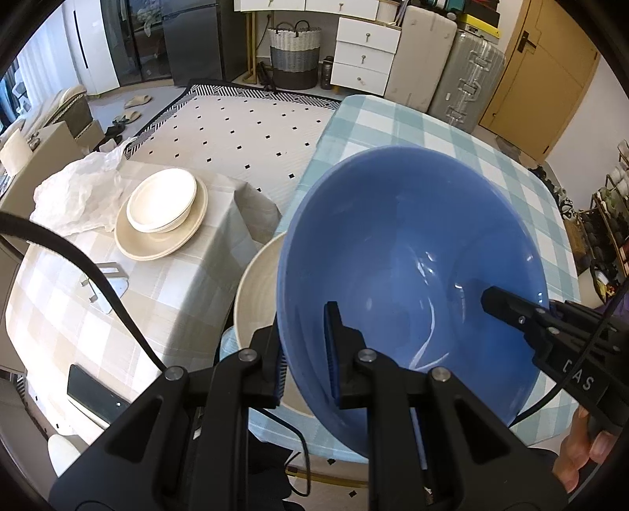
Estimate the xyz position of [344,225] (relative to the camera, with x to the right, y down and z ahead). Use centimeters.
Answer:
(2.4, -1.5, 15.7)

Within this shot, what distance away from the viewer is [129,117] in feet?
4.64

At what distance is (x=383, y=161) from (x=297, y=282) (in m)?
0.09

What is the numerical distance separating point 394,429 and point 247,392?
0.04m

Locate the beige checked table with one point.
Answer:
(59, 322)

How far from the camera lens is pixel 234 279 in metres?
0.61

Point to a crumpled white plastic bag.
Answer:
[74, 193]

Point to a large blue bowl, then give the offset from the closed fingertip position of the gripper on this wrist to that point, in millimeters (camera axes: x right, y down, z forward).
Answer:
[413,251], offset (85, -31, 52)

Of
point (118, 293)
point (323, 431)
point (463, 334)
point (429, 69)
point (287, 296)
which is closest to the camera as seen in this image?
point (287, 296)

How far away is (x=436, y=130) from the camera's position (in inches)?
21.42

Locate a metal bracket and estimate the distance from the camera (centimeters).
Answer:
(120,284), 36.0 centimeters

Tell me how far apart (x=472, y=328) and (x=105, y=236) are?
2.186 ft

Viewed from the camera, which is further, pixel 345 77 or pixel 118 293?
pixel 345 77

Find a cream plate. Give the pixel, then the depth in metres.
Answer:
(256, 298), 0.245 metres

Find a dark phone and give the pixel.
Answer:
(94, 397)

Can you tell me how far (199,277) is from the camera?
41.5cm

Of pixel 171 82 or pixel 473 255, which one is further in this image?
pixel 171 82

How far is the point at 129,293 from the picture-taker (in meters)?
0.36

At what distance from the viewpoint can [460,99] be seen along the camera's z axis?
1243 millimetres

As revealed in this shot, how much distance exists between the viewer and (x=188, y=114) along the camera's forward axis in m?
1.41

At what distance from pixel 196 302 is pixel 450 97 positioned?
1922 millimetres

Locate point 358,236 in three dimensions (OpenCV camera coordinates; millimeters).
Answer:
(36, -8, 169)

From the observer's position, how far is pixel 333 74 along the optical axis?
4.772ft
